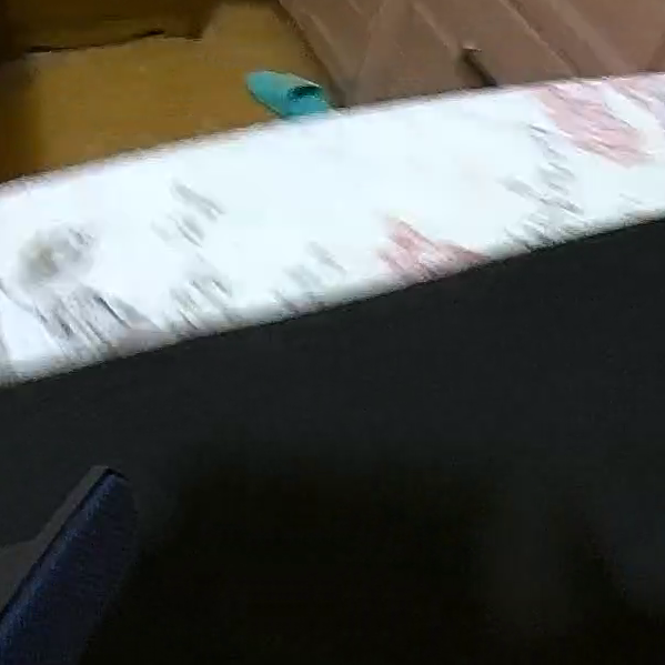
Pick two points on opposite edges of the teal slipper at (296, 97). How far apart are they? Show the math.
True size ≈ 15.4 cm
Endpoints: (250, 91), (331, 102)
Size in the image = √((331 − 250)² + (102 − 91)²) = 82 px
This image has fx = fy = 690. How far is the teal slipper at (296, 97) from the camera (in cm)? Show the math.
Distance = focal length × true size ÷ size in the image = 690 × 15.4 ÷ 82 = 129.6 cm
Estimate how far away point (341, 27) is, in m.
1.144
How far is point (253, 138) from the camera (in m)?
0.257
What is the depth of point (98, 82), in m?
1.141
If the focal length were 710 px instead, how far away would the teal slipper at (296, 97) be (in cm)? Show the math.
Distance = focal length × true size ÷ size in the image = 710 × 15.4 ÷ 82 = 133.3 cm
